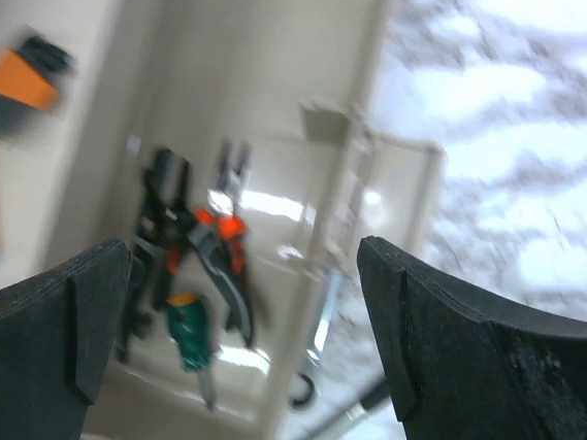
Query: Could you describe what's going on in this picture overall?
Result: A blurry view looks down on a pale bin with several hand tools inside, some with black, red or green handles. The bin sits on a white surface with grey marbling, and a few more items lie beside it. Two dark gripper fingers reach in from the lower left and lower right.
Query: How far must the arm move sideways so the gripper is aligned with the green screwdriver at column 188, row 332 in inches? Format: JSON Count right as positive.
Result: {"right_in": -2.0}
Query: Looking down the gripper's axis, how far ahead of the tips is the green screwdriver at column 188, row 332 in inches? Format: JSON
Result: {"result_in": 1.7}
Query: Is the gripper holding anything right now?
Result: No, its fingers are apart with nothing held between them.
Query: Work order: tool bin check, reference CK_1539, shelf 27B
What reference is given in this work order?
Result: CK_1539
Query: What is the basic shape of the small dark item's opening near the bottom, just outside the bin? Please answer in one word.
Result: Round
